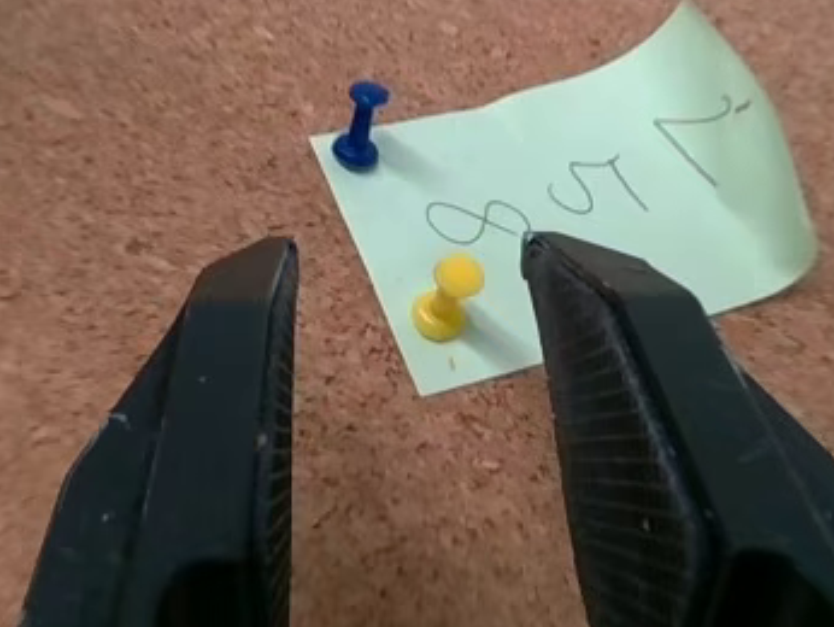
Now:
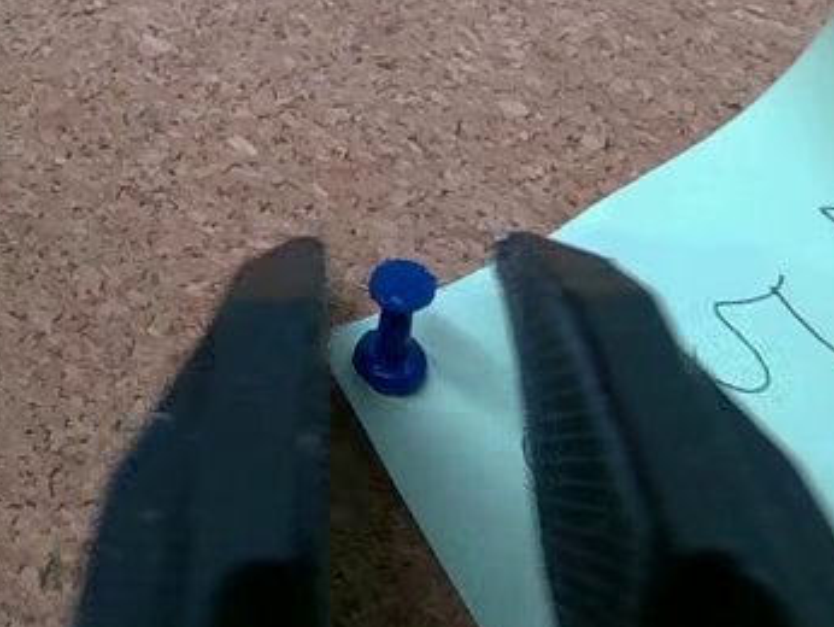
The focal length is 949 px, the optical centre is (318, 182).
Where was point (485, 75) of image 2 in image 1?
[432, 8]
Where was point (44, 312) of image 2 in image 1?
[125, 112]
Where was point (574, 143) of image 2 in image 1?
[487, 52]
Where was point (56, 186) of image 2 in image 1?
[133, 44]
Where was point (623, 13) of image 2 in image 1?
out of view
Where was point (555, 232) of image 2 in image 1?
[467, 99]
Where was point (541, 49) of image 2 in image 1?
out of view
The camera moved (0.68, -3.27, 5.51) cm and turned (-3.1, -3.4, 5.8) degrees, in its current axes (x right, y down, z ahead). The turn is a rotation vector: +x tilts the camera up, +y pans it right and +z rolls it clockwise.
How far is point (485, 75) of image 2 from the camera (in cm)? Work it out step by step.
In image 1: (432, 8)
Lens distortion: small
Corrected for the turn = (432, 8) rotated by (3.1, 3.4, -5.8) degrees = (470, -61)
Parallax in y = -61 − 75 = -136 px
Pixels from centre = -61 − 182 = -243 px
Depth = (focal length × move down − pixels from centre × move ahead) ÷ parallax = (949 × (-3.27) − (-243) × 5.51) ÷ (-136) = (-3103.23 − (-1338.93)) ÷ (-136) = -1764.3 ÷ (-136) = 13.0 cm
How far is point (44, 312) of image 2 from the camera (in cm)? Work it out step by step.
In image 1: (125, 112)
Lens distortion: small
Corrected for the turn = (125, 112) rotated by (3.1, 3.4, -5.8) degrees = (174, 78)
Parallax in y = 78 − 312 = -234 px
Pixels from centre = 78 − 182 = -104 px
Depth = (focal length × move down − pixels from centre × move ahead) ÷ parallax = (949 × (-3.27) − (-104) × 5.51) ÷ (-234) = (-3103.23 − (-573.04)) ÷ (-234) = -2530.19 ÷ (-234) = 10.8 cm
